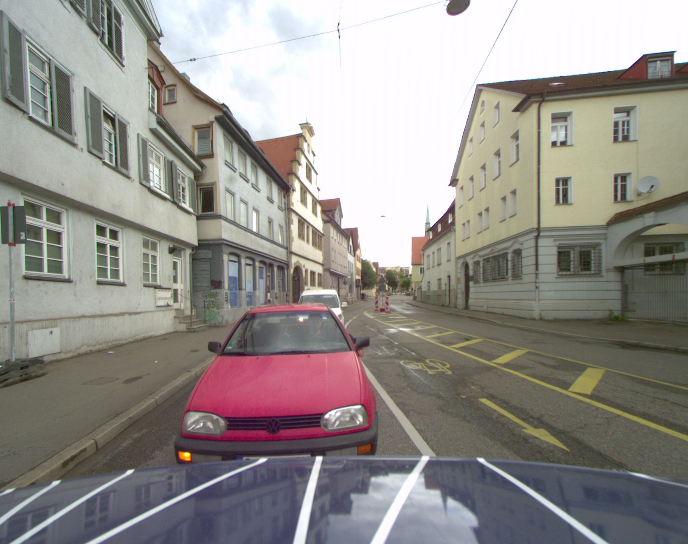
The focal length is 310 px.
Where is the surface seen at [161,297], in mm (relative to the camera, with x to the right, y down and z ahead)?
(-6473, 905, 10540)

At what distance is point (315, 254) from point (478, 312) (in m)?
15.7

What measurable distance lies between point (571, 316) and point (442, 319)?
6094mm

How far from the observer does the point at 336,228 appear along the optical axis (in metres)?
40.8

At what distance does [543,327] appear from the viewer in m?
14.4

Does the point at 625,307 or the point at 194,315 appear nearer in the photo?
the point at 194,315

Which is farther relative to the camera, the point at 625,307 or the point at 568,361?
the point at 625,307

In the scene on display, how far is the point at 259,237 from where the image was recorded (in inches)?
727

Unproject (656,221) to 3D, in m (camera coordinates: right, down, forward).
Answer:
(12.47, -1.94, 13.96)

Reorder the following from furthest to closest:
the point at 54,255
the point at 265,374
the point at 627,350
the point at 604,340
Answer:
the point at 604,340, the point at 627,350, the point at 54,255, the point at 265,374

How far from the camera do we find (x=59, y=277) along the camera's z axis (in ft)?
21.7

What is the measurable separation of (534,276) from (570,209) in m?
3.48

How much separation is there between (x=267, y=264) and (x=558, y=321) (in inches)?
626

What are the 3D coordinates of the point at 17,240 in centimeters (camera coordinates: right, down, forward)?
(-540, -53, 483)

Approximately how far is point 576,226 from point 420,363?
44.5 feet

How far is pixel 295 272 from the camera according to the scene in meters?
26.0

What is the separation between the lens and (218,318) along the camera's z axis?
44.9ft

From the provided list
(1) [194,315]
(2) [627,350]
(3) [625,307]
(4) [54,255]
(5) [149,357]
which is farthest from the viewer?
(3) [625,307]

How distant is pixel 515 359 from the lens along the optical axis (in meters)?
7.74

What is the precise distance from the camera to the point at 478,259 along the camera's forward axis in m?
23.7

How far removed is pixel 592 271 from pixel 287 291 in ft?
59.0

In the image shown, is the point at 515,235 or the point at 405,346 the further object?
the point at 515,235

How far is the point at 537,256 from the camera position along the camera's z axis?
16505 mm
